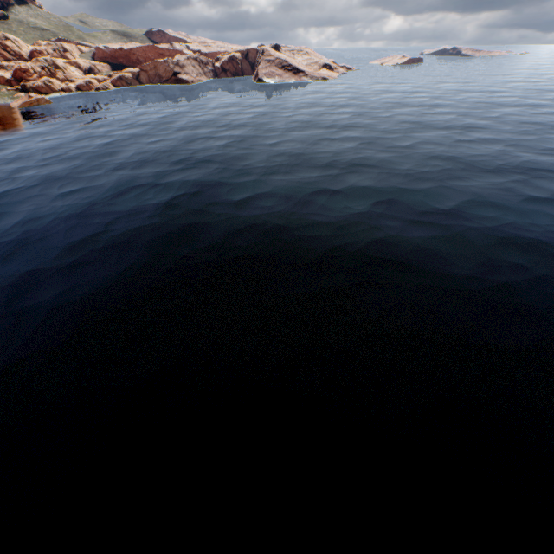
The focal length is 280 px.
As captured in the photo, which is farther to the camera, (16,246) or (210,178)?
(210,178)

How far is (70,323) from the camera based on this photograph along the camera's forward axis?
1625 centimetres

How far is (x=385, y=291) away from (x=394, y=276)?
172 cm

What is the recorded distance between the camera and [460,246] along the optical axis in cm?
2117

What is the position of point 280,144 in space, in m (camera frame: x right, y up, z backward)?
(0.47, 20.51, -42.75)

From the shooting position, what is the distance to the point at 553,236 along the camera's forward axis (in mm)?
21750

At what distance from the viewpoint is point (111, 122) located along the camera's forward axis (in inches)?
2269

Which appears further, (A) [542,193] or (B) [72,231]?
(A) [542,193]

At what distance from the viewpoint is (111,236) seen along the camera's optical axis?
23.4 metres

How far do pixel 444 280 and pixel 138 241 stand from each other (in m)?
23.2

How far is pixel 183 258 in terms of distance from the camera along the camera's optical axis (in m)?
20.9

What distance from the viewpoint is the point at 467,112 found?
5600 cm

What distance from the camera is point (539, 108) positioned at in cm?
5744

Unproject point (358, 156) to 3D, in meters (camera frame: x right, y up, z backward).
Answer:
(11.06, 16.32, -37.44)

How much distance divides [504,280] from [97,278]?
27.4 m

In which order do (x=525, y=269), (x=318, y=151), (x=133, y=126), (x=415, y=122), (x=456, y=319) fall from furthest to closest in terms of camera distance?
(x=133, y=126) → (x=415, y=122) → (x=318, y=151) → (x=525, y=269) → (x=456, y=319)

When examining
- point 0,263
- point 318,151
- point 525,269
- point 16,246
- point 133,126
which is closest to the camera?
point 525,269

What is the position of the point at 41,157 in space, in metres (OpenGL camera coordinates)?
(-34.36, 17.40, -40.50)

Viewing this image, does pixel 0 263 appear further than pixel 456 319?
Yes

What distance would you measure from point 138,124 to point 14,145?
2063 centimetres

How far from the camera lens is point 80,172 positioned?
1396 inches

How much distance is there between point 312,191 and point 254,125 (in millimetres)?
31053

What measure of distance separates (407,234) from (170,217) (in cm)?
2090
